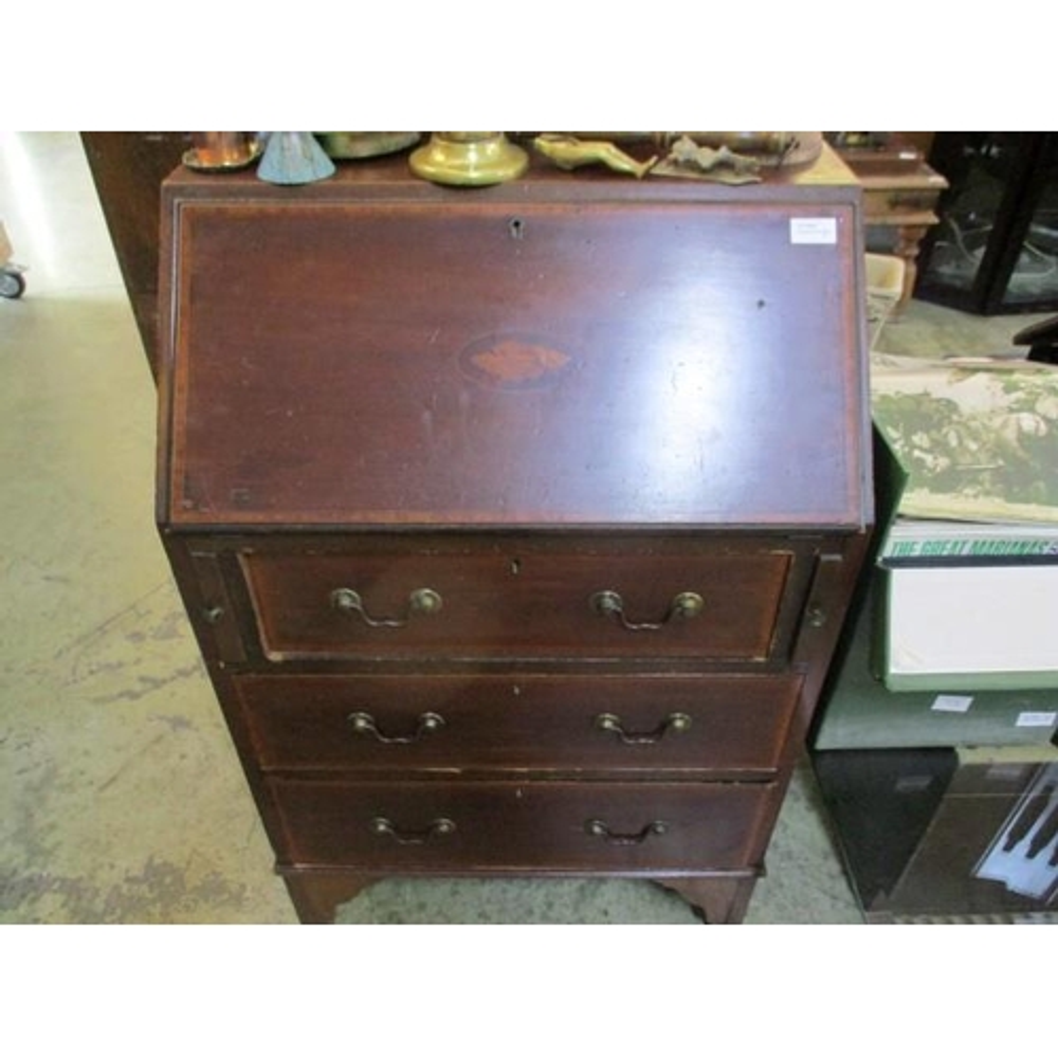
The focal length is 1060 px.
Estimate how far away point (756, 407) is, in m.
1.156
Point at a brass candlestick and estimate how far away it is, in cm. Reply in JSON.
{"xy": [468, 159], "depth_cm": 114.9}
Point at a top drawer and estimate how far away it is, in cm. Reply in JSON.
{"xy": [527, 602], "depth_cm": 121.7}
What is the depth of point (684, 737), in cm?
135.2
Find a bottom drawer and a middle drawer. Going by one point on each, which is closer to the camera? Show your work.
Bottom drawer: pixel (521, 826), depth ≈ 149.6 cm
Middle drawer: pixel (517, 722), depth ≈ 134.4 cm
Comparison: 134.4 < 149.6
Answer: middle drawer
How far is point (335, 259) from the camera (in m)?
1.167
